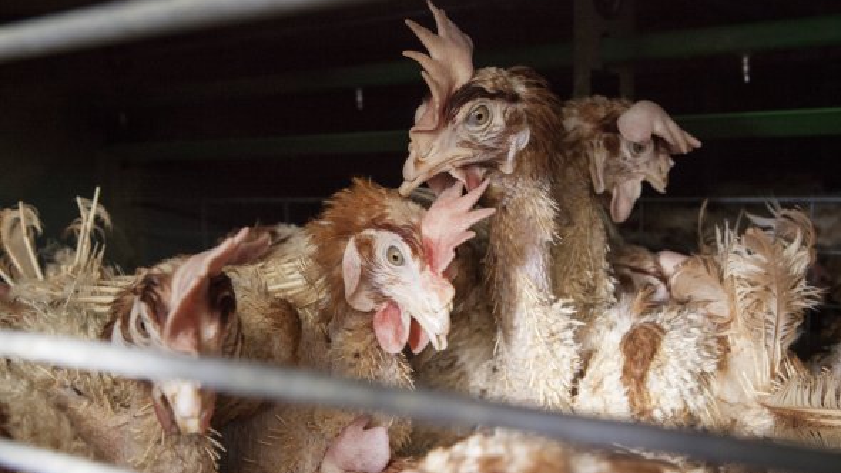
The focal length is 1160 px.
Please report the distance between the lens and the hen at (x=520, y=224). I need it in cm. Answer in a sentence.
The hen at (x=520, y=224) appears at a camera distance of 59.5 centimetres.

